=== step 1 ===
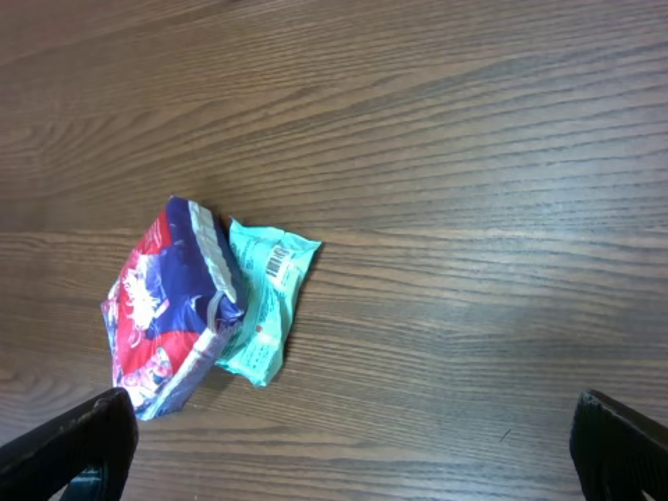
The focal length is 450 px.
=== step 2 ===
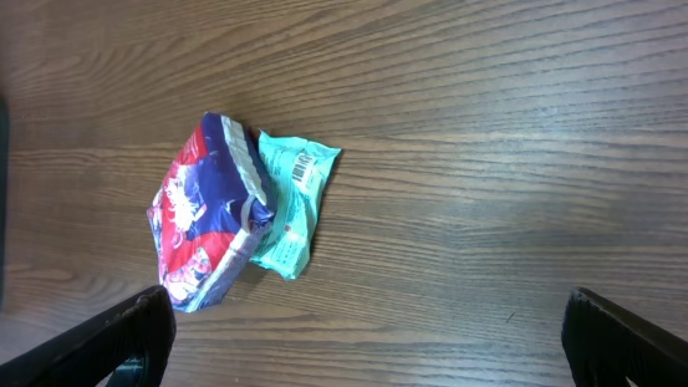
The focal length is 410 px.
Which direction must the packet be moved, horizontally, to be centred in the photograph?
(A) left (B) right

(B)

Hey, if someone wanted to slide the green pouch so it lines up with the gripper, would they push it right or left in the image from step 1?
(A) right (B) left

(A)

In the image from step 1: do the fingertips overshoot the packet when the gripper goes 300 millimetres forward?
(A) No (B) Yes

(B)

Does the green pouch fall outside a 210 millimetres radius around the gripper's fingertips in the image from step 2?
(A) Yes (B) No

(A)

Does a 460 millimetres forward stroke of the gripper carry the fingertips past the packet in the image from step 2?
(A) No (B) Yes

(B)

